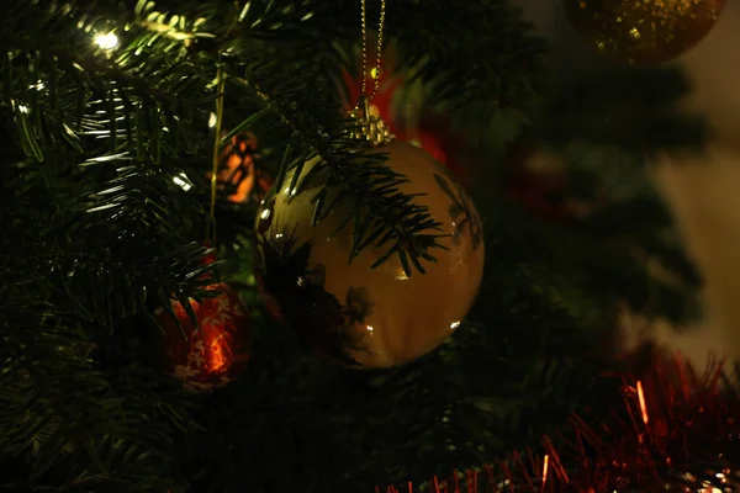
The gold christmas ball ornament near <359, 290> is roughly 3.1 inches across.
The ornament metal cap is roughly 0.6 inches across.
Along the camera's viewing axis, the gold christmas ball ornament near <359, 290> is 14.8 inches out.
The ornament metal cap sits 15.6 inches from the camera.
